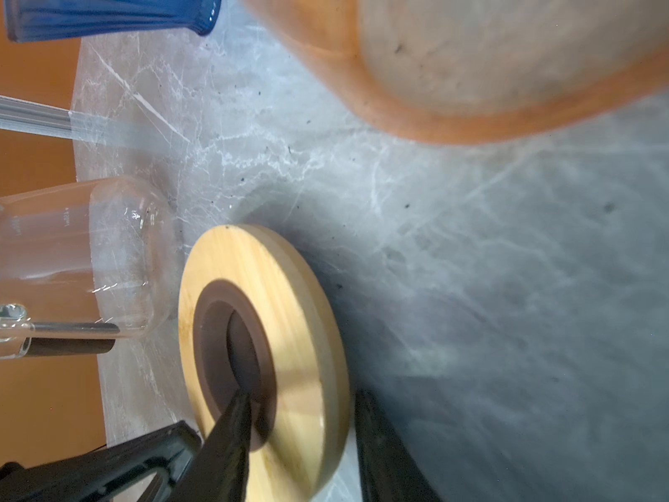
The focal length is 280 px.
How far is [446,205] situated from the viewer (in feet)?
0.26

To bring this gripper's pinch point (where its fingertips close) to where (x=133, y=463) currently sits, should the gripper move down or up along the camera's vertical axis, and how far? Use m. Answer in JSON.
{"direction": "down", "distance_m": 0.032}

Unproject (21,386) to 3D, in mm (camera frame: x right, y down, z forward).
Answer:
(-537, 219, 437)

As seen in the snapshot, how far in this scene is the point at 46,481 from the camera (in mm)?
104

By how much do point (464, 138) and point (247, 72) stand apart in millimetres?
107

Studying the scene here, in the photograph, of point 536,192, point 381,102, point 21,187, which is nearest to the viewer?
point 536,192

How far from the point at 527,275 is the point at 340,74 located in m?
0.08

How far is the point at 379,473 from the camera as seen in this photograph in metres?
0.07

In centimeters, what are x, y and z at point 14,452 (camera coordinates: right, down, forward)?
(-52.6, 31.0, 42.0)

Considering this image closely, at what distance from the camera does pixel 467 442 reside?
3.16 inches

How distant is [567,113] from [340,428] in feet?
0.30

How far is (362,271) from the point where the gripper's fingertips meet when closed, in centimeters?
4.6

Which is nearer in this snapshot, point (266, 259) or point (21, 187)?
point (266, 259)

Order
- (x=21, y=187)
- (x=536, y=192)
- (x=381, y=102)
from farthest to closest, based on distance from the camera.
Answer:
(x=21, y=187) → (x=381, y=102) → (x=536, y=192)

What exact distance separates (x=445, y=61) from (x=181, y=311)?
14.3 cm

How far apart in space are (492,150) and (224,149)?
0.419ft

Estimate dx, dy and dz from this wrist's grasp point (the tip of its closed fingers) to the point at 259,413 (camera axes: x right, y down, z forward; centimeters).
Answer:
(-1.7, 0.6, 0.4)

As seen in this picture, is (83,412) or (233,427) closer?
(233,427)

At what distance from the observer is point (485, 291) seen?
0.07m

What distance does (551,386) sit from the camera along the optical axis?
68 mm

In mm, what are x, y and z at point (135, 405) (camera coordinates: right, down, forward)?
(-232, 168, 310)

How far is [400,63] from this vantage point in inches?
3.24

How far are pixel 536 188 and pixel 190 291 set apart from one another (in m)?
0.13

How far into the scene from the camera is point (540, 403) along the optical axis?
70mm

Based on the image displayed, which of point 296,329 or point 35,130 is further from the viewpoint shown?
point 35,130

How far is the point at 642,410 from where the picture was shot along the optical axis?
0.197 ft

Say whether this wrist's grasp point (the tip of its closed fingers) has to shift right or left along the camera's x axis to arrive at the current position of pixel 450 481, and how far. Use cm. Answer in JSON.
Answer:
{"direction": "right", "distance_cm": 4.2}
